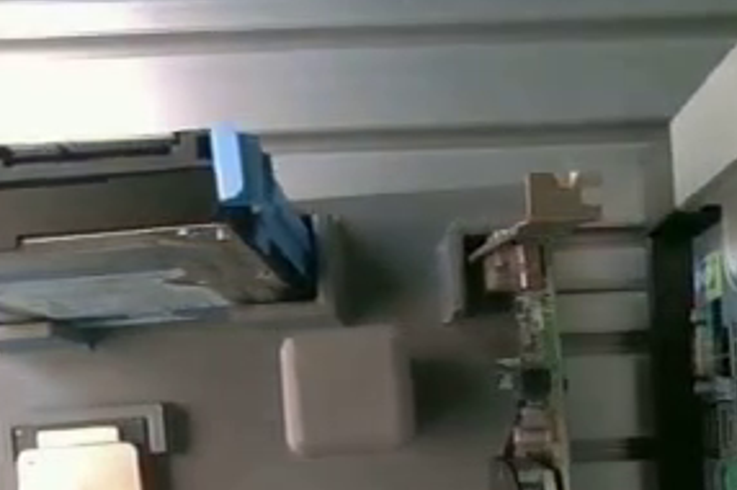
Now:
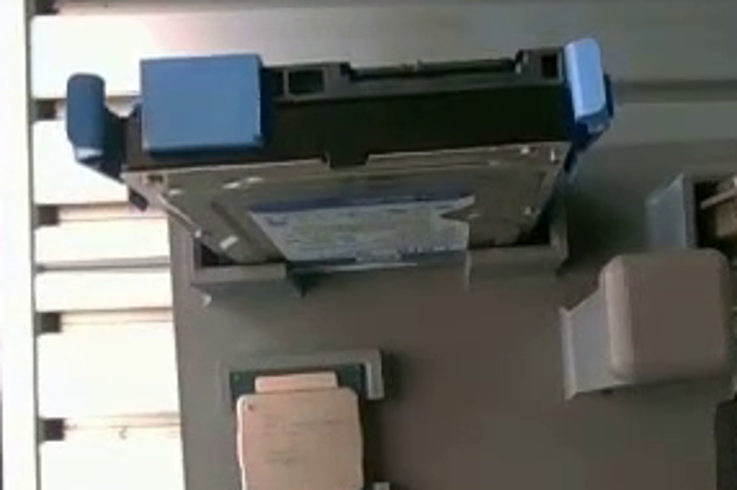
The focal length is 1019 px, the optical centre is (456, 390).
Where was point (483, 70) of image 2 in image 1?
[138, 152]
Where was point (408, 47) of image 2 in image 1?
[200, 96]
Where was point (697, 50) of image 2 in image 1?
[491, 95]
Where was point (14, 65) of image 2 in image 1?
out of view
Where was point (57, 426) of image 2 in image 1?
out of view
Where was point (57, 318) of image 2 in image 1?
out of view
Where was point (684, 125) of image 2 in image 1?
[477, 171]
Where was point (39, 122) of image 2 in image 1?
out of view
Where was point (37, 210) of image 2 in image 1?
out of view
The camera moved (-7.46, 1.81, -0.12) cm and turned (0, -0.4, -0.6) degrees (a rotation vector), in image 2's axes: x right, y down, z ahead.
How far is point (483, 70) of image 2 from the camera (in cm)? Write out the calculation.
In image 1: (138, 152)
Lens distortion: small
With the camera's turn undone = (138, 152) rotated by (0, 0.4, 0.6) degrees = (148, 149)
Shift in x = 148 − 483 = -335 px
Pixels from centre = 148 − 456 = -308 px
Depth = (focal length × move right − pixels from centre × move ahead) / shift = (1019 × (-7.46) − (-308) × (-0.12)) / (-335) = (-7601.74 − 36.96) / (-335) = -7638.7 / (-335) = 22.8 cm
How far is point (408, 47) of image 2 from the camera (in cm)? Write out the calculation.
In image 1: (200, 96)
Lens distortion: small
With the camera's turn undone = (200, 96) rotated by (0, 0.4, 0.6) degrees = (211, 94)
Shift in x = 211 − 408 = -197 px
Pixels from centre = 211 − 456 = -245 px
Depth = (focal length × move right − pixels from centre × move ahead) / shift = (1019 × (-7.46) − (-245) × (-0.12)) / (-197) = (-7601.74 − 29.4) / (-197) = -7631.14 / (-197) = 38.7 cm
